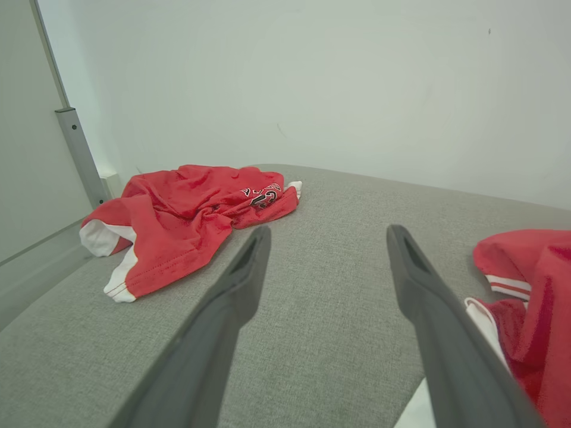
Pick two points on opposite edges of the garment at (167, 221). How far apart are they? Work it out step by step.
Real size ≈ 22.6 cm
Edge pixels: (100, 256), (266, 171)
Size in pixels = sqrt((266 - 100)^2 + (256 - 171)^2) = 186 px
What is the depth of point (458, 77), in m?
0.536
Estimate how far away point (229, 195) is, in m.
0.339
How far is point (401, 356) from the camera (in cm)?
20.9
